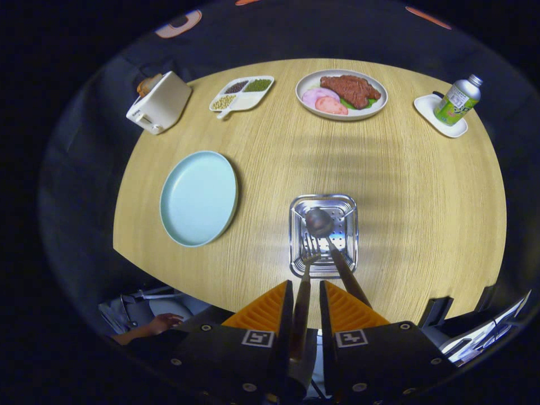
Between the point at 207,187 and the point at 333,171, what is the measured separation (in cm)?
25.0

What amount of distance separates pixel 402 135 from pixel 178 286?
625 millimetres

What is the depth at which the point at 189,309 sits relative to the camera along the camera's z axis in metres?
0.754

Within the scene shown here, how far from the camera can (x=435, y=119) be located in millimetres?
246

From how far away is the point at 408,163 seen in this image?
26.2cm

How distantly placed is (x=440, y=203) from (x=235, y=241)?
389 millimetres

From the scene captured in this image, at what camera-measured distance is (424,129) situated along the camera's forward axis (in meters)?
0.259

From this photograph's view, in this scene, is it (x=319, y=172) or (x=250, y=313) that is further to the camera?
(x=319, y=172)

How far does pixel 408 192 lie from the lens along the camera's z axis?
0.828ft

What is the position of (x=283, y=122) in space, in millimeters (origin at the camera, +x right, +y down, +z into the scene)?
(21, -197, 361)

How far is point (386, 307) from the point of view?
8.64 inches

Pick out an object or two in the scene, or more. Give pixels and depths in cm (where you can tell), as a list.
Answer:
- metal wire cutlery holder (297, 225)
- white toaster (159, 104)
- green bottle (457, 100)
- fork (309, 260)
- spoon (319, 222)
- pale blue plate (198, 197): 37.2 cm

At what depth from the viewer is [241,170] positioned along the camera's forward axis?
0.360m

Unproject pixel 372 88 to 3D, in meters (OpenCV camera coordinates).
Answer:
(0.210, -0.306, 0.290)

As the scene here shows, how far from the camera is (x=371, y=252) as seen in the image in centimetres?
25.3

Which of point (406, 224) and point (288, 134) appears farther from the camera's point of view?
point (288, 134)
